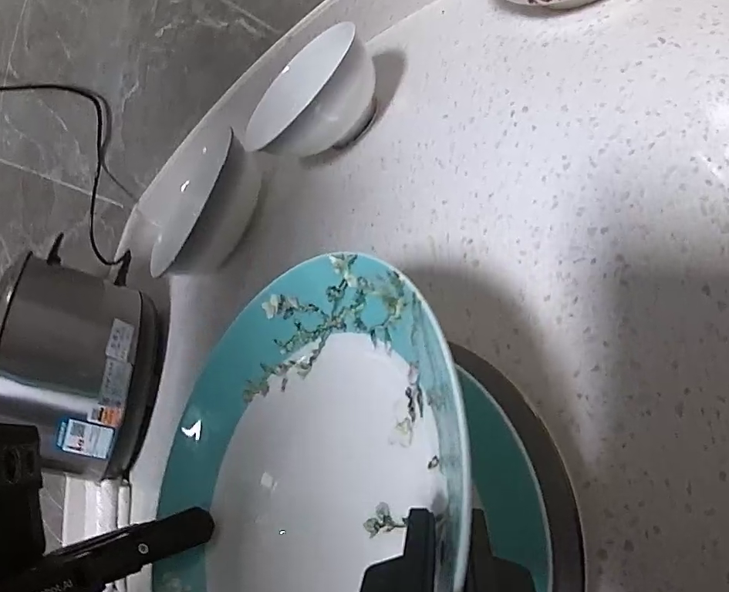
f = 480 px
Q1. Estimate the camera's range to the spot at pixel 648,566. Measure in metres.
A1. 0.105m.

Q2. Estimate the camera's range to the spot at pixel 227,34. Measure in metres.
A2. 0.427m.

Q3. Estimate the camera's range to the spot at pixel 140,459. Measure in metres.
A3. 0.474m.

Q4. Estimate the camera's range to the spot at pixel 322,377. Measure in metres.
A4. 0.207m.

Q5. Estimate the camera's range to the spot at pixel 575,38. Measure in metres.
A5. 0.222m.

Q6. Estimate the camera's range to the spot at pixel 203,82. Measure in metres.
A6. 0.491m.

